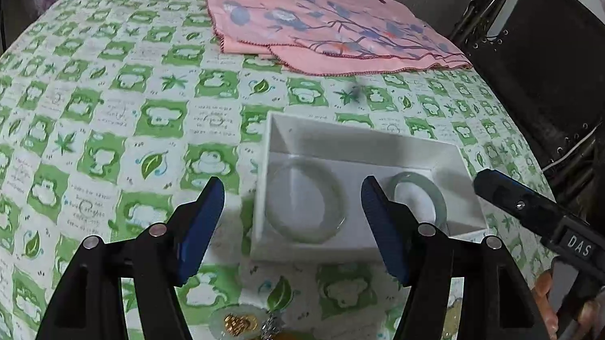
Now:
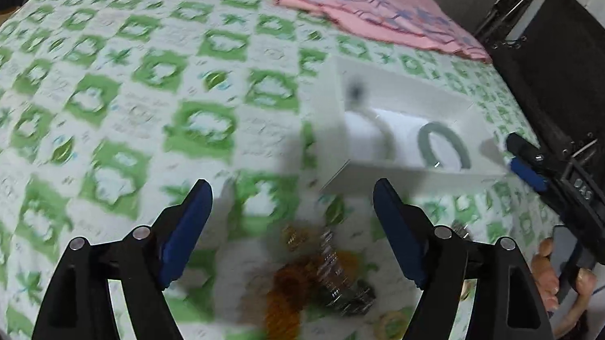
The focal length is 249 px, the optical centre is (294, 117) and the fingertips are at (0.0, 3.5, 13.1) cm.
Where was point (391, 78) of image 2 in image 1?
[344, 131]
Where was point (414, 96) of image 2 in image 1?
[377, 145]
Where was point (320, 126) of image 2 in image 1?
[258, 206]
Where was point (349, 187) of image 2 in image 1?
[294, 267]
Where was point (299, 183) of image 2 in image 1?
[240, 271]
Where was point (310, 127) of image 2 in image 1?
[250, 207]
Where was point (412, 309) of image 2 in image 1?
out of view
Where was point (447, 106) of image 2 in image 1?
[419, 152]
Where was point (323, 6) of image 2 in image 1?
[271, 47]
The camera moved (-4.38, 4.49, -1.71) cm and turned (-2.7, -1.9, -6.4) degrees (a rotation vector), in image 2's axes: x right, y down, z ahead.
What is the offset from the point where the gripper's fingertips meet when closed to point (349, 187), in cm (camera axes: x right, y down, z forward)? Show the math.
Match in image 1: (294, 267)
Lens distortion: too large to triangulate
Depth: about 14.8 cm
Right of the camera: about 3.4 cm
Down from the camera: about 4.4 cm
Offset = (right, down, depth) - fingertips = (3.4, 4.4, 14.8) - (0.0, 3.5, 13.1) = (3.4, 0.9, 1.7) cm
Between the fingers? maybe
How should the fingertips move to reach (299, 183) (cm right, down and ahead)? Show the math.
Match in image 1: (240, 271)
Lens distortion: too large to triangulate
Depth: about 15.6 cm
Right of the camera: about 0.3 cm
Down from the camera: about 4.3 cm
Offset = (right, down, depth) - fingertips = (0.3, 4.3, 15.6) - (0.0, 3.5, 13.1) = (0.3, 0.8, 2.5) cm
Between the fingers? no
